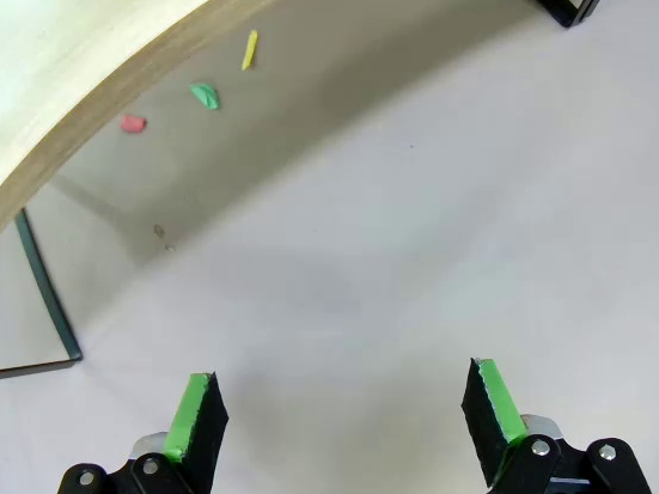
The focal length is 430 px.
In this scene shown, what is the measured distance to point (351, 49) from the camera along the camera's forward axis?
0.252m

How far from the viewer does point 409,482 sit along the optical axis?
0.720ft

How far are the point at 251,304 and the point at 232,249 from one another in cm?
3.4

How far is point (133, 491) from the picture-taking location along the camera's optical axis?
8.4cm

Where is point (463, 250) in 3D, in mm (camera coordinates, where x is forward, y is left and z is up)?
(230, -73, -2)

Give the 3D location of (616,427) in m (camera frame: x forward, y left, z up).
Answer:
(0.204, -0.173, -0.107)

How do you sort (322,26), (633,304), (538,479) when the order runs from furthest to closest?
(322,26) > (633,304) > (538,479)

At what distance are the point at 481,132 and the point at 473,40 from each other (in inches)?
2.54

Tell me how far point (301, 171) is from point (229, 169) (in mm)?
45

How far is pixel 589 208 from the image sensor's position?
0.727 ft

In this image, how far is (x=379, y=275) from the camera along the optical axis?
23.5cm

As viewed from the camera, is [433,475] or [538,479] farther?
[433,475]

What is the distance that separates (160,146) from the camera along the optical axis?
0.263 m

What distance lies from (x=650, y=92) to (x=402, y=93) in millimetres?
173

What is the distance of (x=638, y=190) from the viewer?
21.8 cm

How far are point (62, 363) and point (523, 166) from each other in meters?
0.327

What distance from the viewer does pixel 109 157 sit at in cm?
26.9

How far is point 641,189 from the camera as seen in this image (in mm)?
217

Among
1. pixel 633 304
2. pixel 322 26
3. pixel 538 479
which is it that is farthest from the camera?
pixel 322 26

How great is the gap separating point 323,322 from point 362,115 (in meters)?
0.121

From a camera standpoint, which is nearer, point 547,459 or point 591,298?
point 547,459

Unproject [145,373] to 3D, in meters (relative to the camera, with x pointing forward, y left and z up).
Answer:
(0.248, 0.117, -0.078)

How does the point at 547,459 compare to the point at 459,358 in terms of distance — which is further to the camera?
the point at 459,358
